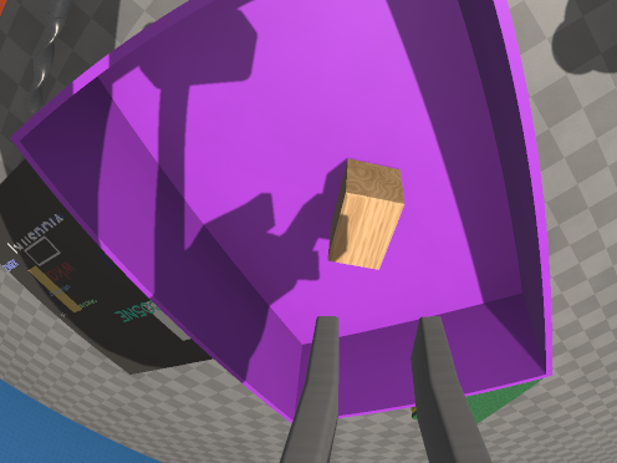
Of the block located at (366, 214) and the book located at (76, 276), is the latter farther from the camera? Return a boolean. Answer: true
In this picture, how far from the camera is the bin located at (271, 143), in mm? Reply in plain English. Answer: The distance from the camera to the bin located at (271, 143) is 218 millimetres.
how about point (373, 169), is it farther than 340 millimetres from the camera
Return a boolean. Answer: false
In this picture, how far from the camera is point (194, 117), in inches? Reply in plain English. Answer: In camera coordinates, point (194, 117) has a depth of 8.3 inches.
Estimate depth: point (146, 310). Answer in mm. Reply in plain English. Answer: Relative to the camera, point (146, 310) sits at a depth of 285 millimetres.
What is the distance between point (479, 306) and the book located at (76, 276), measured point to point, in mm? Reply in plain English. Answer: Taking depth into account, point (479, 306) and the book located at (76, 276) are 293 millimetres apart.
